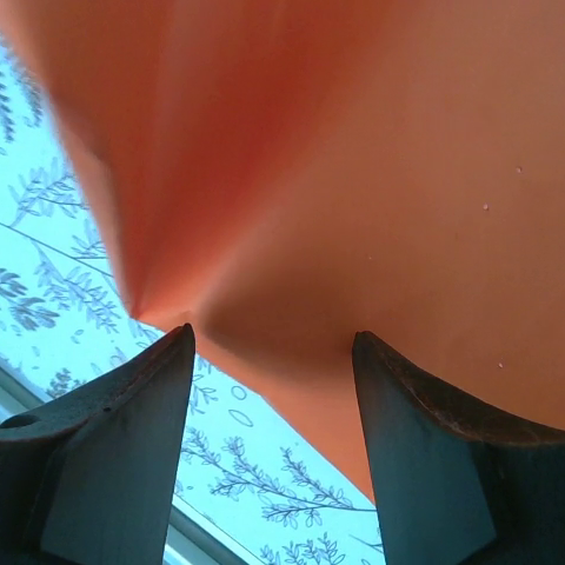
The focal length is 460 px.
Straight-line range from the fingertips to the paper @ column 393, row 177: 2.5 in.
